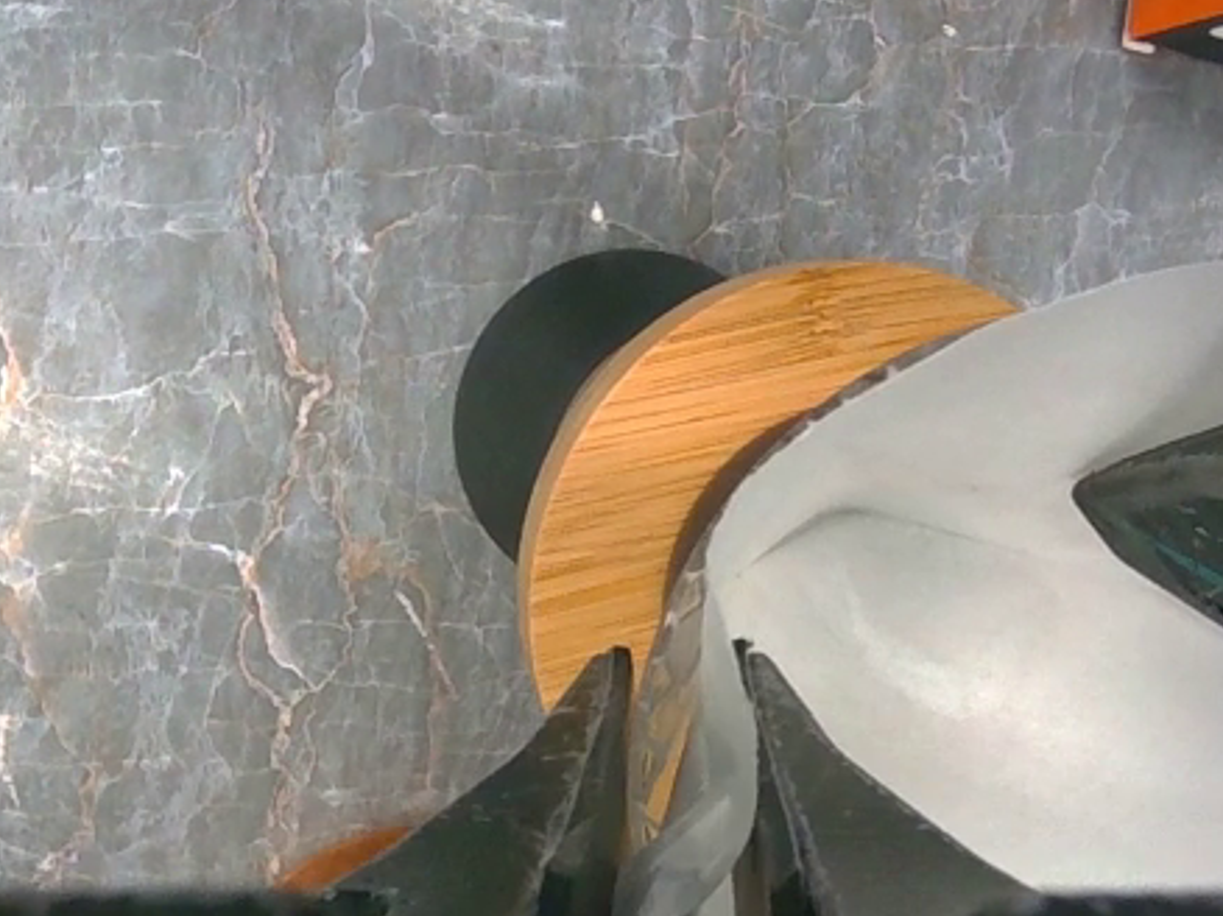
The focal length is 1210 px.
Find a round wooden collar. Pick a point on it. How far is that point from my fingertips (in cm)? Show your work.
Where the fingertips would meet: at (679, 676), depth ≈ 15.0 cm
Round wooden collar: at (791, 328), depth ≈ 17.1 cm
Ahead = object depth - fingertip depth = 17.1 - 15.0 = 2.1 cm
Right of the fingertips ≈ 1.6 cm
Down from the fingertips ≈ -4.7 cm
Straight-line distance = √(ahead² + right² + down²) = √(2.1² + 1.6² + (-4.7)²) = 5.4 cm
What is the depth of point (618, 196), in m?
0.302
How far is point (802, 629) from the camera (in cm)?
16.2
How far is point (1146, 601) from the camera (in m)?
0.160
